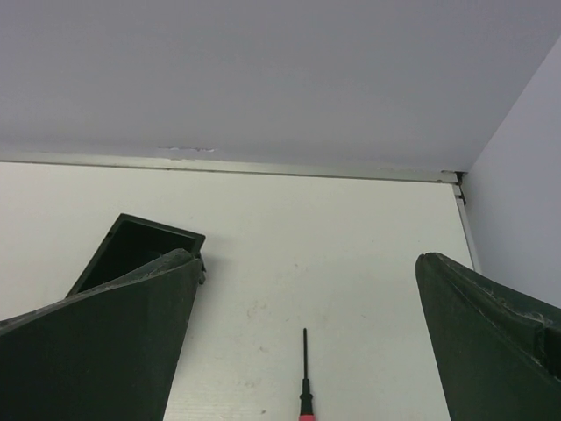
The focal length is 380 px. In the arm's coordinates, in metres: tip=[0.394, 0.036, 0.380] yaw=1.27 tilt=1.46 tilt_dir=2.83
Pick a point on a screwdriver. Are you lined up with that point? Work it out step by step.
Screwdriver: at (304, 392)
Going straight down, the gripper lands at: (284, 397)
Error right in the picture ≈ 0.024 m
Error up in the picture ≈ 0.005 m
Picture right, in the arm's axes = (cos(yaw), sin(yaw)) = (cos(1.27), sin(1.27)) = (0.296, 0.955)
Picture up, in the arm's axes = (-sin(yaw), cos(yaw)) = (-0.955, 0.296)
Move = error right × picture right + error up × picture up = 0.024 × (0.296, 0.955) + 0.005 × (-0.955, 0.296) = (0.002, 0.024) m
Goal = tip + move = (0.394, 0.036) + (0.002, 0.024) = (0.396, 0.060) m
Distance to move = √(0.002² + 0.024²) = 0.024 m
Lined up (within 0.02 m)? 0.024 ≥ 0.02, so no
